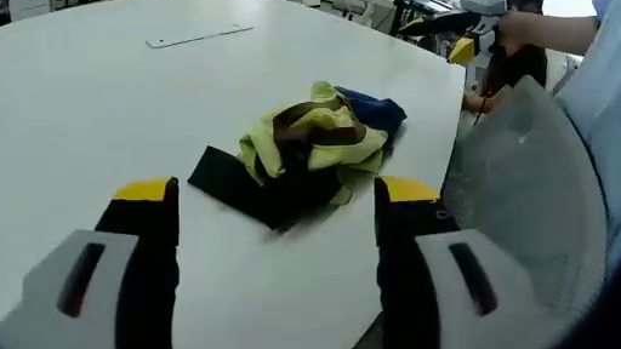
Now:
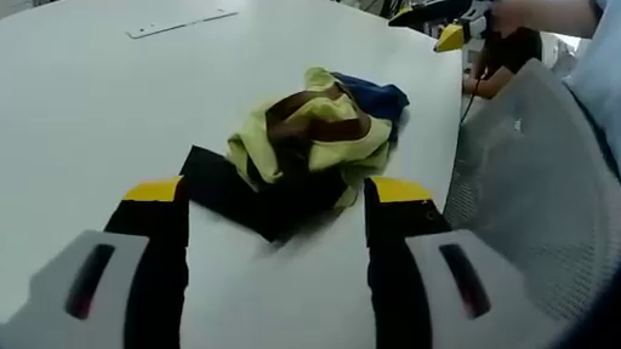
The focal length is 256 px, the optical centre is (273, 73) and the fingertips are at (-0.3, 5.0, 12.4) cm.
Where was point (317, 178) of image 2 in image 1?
[315, 177]
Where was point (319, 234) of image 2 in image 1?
[316, 227]
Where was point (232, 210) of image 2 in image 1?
[239, 202]
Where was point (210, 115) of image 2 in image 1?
[223, 121]
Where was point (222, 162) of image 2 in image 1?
[233, 161]
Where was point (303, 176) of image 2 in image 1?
[303, 174]
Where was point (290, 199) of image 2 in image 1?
[291, 194]
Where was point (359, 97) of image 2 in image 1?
[357, 109]
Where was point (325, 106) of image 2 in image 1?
[325, 115]
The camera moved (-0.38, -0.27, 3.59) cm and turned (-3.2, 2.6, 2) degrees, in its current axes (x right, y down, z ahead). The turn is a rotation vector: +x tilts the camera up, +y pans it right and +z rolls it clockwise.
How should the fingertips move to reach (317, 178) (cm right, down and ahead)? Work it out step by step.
In image 1: (315, 177)
Lens distortion: small
Without the rotation = (315, 177) rotated by (3.2, -2.6, -2) degrees = (306, 159)
Shift in y = 159 - 178 = -19 px
Pixels from centre = 159 - 73 = 86 px
Depth = (focal length * move down - pixels from centre * move ahead) / shift = (256 * (-0.27) - 86 * 3.59) / (-19) = (-69.12 - 308.74) / (-19) = -377.86 / (-19) = 19.9 cm
Right of the camera ~ 3.6 cm
Down from the camera ~ 8.8 cm
Offset = (right, down, depth) - fingertips = (3.6, 8.8, 19.9) - (-0.3, 5.0, 12.4) = (3.9, 3.8, 7.5) cm
Between the fingers? no
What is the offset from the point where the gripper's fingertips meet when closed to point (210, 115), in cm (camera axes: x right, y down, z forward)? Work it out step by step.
In image 1: (223, 121)
Lens distortion: small
Without the rotation = (223, 121) rotated by (3.2, -2.6, -2) degrees = (213, 109)
Shift in y = 109 - 115 = -6 px, too small to triangulate
Depth ~ 30.2 cm
Right of the camera ~ -7.7 cm
Down from the camera ~ 5.1 cm
Offset = (right, down, depth) - fingertips = (-7.7, 5.1, 30.2) - (-0.3, 5.0, 12.4) = (-7.4, 0.1, 17.8) cm
Between the fingers? no
